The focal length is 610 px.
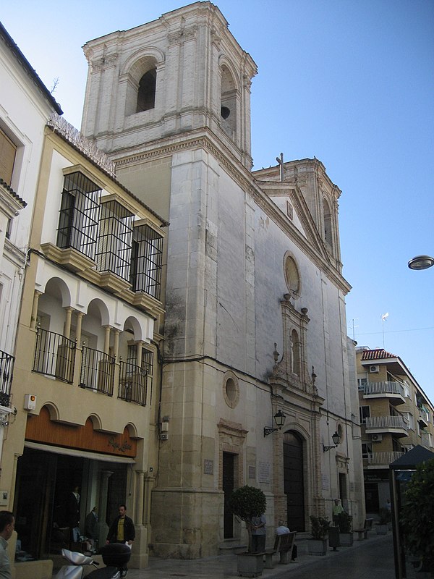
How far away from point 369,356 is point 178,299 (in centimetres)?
3350

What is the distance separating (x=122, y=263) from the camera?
16.2m

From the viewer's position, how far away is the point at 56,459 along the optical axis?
14094 millimetres

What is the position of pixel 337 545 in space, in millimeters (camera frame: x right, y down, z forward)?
(3886, 8250, 19672)

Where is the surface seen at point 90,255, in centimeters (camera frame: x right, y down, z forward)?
(-312, -83, 1499)

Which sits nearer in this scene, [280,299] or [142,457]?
[142,457]

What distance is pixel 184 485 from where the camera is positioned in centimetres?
1683

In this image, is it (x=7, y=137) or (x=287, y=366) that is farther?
(x=287, y=366)

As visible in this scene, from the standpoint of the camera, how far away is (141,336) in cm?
1642

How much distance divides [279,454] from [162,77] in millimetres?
14873

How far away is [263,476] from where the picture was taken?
2102cm

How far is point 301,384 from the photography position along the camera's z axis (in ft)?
84.6

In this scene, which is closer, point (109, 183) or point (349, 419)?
point (109, 183)

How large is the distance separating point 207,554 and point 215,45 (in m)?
17.9

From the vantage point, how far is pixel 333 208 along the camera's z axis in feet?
122

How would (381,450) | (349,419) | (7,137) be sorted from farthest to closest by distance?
1. (381,450)
2. (349,419)
3. (7,137)

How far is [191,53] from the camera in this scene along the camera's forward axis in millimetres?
22797

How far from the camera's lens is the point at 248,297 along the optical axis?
72.5 feet

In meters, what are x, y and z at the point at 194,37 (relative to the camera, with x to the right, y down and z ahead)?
(-0.86, -9.48, 23.00)

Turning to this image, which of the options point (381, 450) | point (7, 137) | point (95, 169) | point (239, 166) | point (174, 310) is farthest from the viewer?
point (381, 450)

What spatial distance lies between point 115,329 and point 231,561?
682 cm

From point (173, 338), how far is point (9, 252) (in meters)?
7.29

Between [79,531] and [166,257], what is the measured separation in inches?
338
